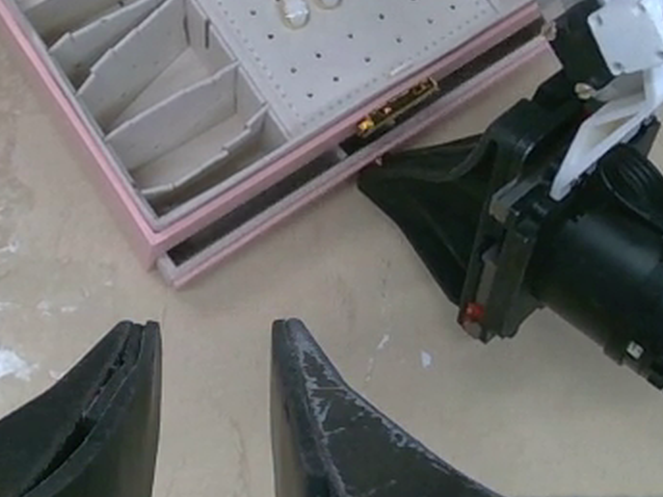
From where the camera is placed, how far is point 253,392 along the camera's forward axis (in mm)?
373

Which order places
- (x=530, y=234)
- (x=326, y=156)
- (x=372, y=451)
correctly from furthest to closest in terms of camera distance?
(x=326, y=156) > (x=530, y=234) > (x=372, y=451)

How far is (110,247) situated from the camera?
367mm

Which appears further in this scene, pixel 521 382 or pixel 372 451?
pixel 521 382

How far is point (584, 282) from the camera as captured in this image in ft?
0.943

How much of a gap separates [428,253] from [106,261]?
0.467ft

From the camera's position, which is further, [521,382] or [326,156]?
[521,382]

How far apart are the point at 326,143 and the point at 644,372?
138 mm

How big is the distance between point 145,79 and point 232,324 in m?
0.116

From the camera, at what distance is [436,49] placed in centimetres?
33.7

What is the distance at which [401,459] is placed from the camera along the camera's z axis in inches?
3.39

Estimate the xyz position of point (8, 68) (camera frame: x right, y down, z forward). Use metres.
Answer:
(-0.150, -0.083, 0.367)

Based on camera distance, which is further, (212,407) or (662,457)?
(662,457)

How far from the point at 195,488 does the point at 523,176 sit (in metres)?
0.195

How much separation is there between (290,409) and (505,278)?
20.6 cm

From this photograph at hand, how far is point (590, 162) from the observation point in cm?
26.4

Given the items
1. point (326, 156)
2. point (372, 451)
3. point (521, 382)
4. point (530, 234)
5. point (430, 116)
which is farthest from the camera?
point (521, 382)

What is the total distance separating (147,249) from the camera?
299mm

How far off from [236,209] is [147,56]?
0.230ft

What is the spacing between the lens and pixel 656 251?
0.913ft

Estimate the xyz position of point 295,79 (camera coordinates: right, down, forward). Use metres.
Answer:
(-0.014, -0.066, 0.321)

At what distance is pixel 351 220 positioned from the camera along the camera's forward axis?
0.396 metres

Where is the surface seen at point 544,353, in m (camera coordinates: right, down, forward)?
(0.100, 0.050, 0.410)
